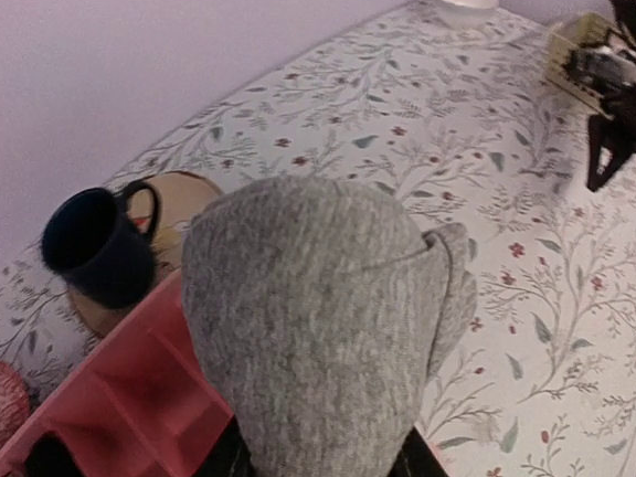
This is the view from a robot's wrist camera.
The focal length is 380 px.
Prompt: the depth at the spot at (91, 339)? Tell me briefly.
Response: The depth is 32.5 centimetres.

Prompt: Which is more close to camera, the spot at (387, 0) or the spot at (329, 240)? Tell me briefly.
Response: The spot at (329, 240) is closest.

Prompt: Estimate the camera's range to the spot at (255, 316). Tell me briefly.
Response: 6.6 centimetres or so.

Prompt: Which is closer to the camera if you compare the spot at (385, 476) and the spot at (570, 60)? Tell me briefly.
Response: That would be the spot at (385, 476).

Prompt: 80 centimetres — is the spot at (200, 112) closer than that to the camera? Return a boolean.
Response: True

